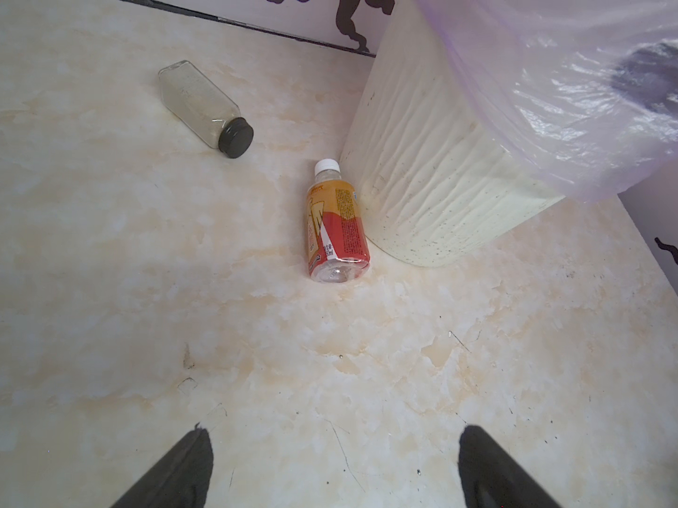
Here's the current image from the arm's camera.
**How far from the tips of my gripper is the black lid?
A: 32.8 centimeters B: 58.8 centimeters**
A: 32.8 centimeters

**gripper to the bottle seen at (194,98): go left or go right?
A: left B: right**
A: left

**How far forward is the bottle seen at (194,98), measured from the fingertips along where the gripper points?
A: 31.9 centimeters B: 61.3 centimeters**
A: 31.9 centimeters

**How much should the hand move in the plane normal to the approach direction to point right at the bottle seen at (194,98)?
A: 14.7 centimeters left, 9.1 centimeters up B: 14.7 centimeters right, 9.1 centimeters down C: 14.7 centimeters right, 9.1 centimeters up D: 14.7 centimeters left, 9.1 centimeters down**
A: 14.7 centimeters left, 9.1 centimeters up

